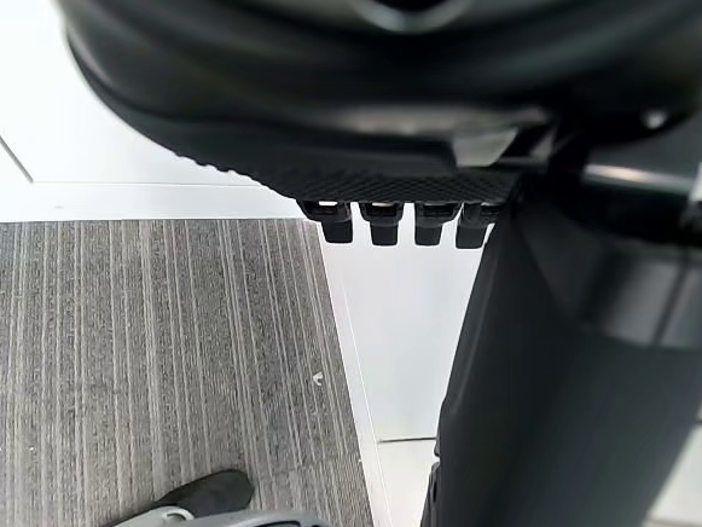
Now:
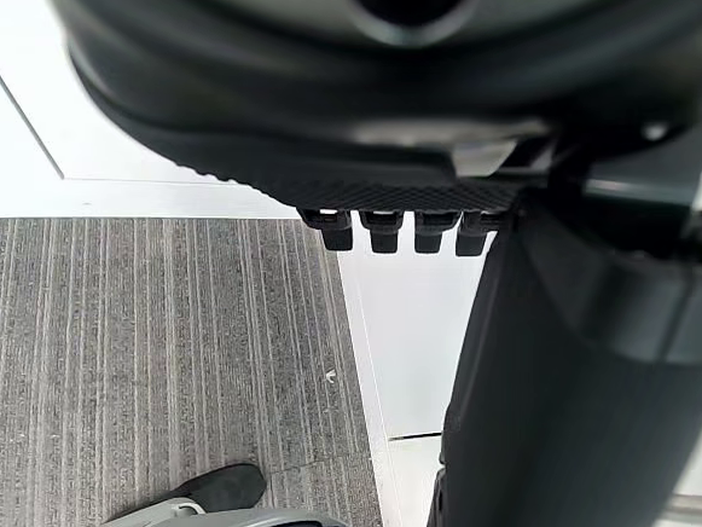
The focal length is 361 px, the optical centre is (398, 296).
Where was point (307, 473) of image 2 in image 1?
[296, 477]
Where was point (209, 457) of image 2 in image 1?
[194, 465]
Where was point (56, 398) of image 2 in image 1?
[33, 410]
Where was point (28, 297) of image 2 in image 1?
[0, 306]
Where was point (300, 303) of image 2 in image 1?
[285, 305]
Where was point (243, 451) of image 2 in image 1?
[229, 458]
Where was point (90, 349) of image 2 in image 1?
[66, 359]
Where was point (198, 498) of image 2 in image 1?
[186, 506]
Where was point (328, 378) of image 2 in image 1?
[315, 381]
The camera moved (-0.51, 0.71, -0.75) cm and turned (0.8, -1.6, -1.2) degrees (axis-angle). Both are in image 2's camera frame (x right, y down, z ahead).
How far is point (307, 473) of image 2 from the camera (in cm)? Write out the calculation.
In image 1: (296, 477)
Lens distortion: small
With the camera's turn undone = (296, 477) rotated by (-0.8, 1.6, 1.2) degrees = (302, 480)
Disparity in y = 480 − 473 = 7 px, too small to triangulate
Depth ≈ 56.1 cm
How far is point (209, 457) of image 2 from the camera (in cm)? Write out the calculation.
In image 1: (194, 465)
Lens distortion: small
With the camera's turn undone = (194, 465) rotated by (-0.8, 1.6, 1.2) degrees = (202, 464)
Disparity in x = 202 − 209 = -7 px, too small to triangulate
Depth ≈ 52.7 cm
